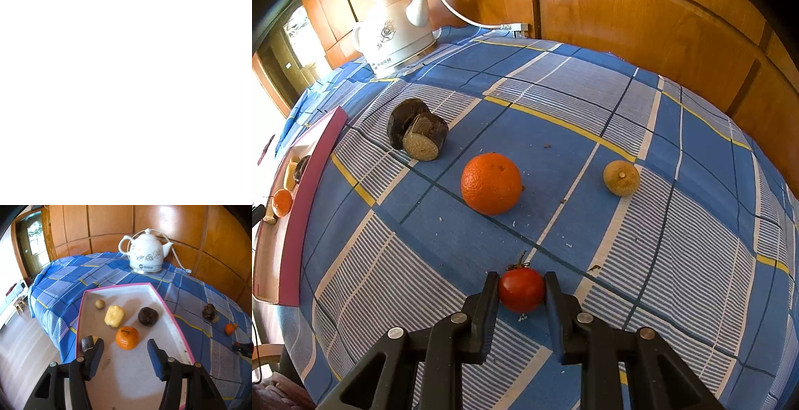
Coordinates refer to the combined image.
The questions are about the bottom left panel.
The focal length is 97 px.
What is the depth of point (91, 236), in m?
0.53
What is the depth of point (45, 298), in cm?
29.0
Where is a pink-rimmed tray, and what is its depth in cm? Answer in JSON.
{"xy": [168, 328], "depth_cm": 19.4}
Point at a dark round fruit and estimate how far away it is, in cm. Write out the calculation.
Position in the image: (148, 315)
Opposite edges: (138, 312), (157, 321)
Size in the image = sqrt((157 - 138)**2 + (321 - 312)**2) = 21 px
Actual size ~ 4.3 cm
Distance from the camera = focal length * actual size / size in the image = 97 * 4.3 / 21 = 19.9 cm
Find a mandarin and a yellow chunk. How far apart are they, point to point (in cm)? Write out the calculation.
Mandarin: pixel (127, 337), depth ~ 14.8 cm
Yellow chunk: pixel (114, 318), depth ~ 18.7 cm
Offset in the image plane ~ 3.7 cm
Depth offset = 18.7 - 14.8 = 3.9 cm
Distance = sqrt(offset in the image plane**2 + depth offset**2) = sqrt(3.7**2 + 3.9**2) = 5.4 cm
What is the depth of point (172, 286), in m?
0.29
